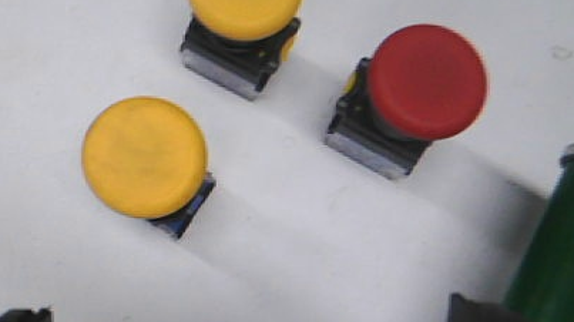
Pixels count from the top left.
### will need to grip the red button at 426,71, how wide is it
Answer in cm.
4 cm

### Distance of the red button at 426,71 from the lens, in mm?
224 mm

